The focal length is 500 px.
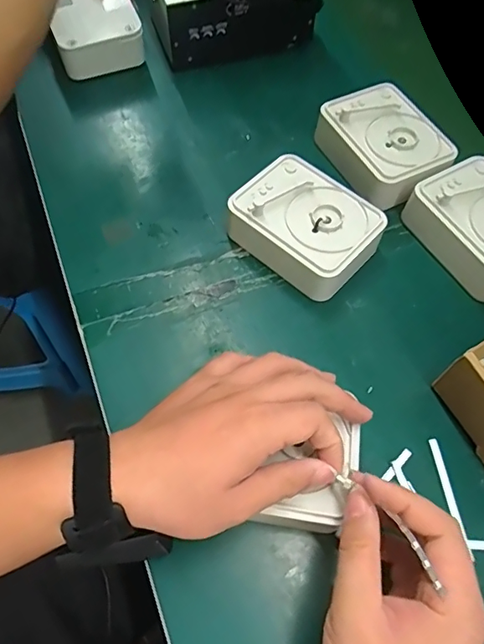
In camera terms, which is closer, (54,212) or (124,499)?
(124,499)

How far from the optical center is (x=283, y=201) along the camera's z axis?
1.516 ft

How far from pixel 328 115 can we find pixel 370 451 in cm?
34.2

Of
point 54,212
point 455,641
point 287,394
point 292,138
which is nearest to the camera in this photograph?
point 455,641

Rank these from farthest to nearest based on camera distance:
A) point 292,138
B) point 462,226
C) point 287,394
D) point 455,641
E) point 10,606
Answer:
point 292,138
point 462,226
point 10,606
point 287,394
point 455,641

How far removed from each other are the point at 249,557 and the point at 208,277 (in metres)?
0.24

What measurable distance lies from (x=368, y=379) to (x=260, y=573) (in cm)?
17.6

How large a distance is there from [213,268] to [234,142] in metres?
0.17

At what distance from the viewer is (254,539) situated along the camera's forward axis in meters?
0.36

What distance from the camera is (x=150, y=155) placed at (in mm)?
536

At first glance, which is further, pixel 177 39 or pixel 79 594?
pixel 177 39

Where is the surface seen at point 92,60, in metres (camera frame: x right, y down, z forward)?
(-0.171, -0.300, 0.572)

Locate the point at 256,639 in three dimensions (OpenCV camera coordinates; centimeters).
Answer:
(1.0, 21.4, 33.6)

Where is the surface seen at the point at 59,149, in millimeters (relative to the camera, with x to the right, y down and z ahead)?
(-209, -197, 570)

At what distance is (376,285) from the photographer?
0.47 metres

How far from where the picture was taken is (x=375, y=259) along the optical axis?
486mm

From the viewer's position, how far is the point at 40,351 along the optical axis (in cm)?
100.4

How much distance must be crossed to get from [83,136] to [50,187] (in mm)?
92

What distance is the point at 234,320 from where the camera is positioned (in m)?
0.45

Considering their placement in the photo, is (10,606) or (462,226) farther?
(462,226)

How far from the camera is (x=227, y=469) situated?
0.935 feet

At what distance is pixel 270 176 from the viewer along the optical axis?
477 millimetres

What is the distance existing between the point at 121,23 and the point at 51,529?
53.9 cm
